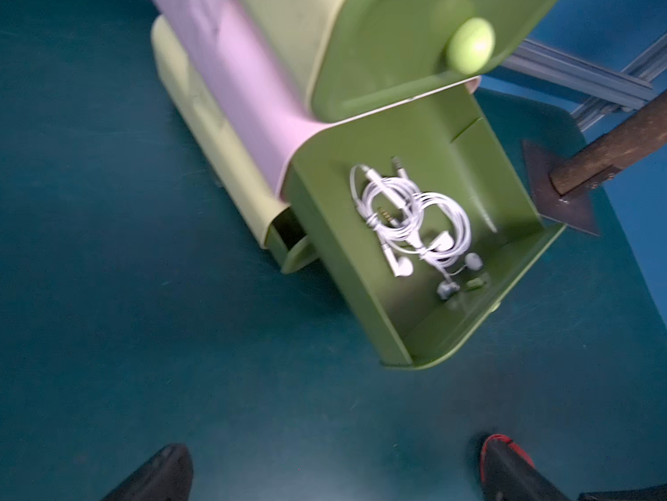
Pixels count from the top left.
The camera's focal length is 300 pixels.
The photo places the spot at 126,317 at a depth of 0.233m.
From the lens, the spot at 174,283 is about 0.253m away.
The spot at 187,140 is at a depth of 0.304m.
